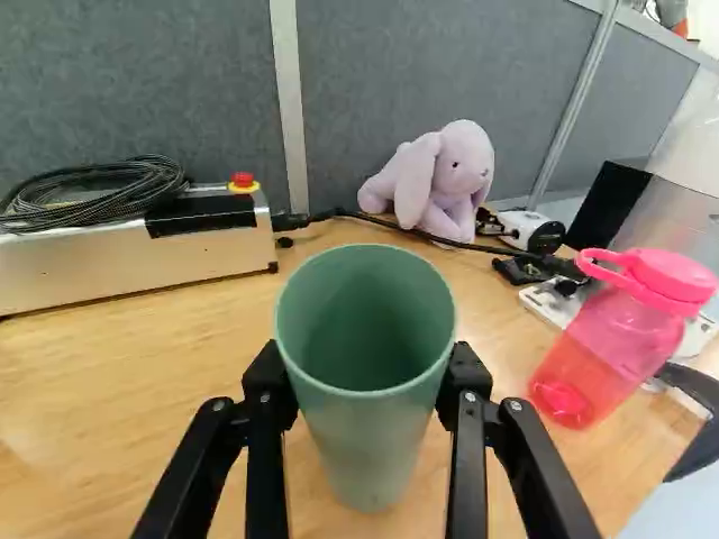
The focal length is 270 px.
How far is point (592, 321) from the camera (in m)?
0.213
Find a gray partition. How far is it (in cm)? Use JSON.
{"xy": [146, 84], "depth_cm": 37.8}
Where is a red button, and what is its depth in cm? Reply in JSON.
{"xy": [242, 181], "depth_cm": 38.8}
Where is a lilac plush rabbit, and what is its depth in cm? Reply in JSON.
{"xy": [458, 173], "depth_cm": 43.4}
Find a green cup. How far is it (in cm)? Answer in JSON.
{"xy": [372, 444], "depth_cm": 10.9}
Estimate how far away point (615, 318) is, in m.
0.198
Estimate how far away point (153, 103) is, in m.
0.393
